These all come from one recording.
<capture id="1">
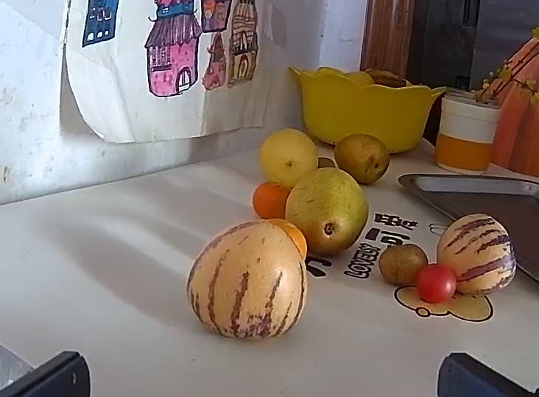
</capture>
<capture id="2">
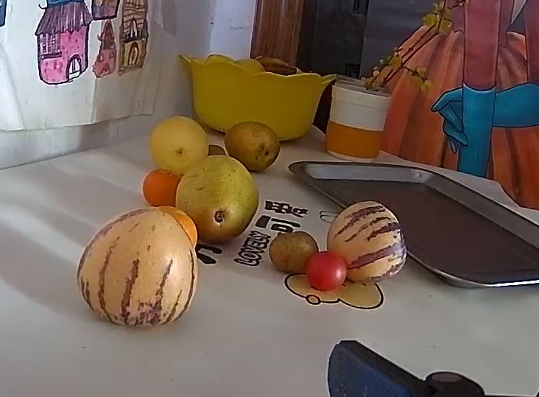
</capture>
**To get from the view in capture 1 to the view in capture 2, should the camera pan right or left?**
Right.

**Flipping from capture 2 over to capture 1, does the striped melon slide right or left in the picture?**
Right.

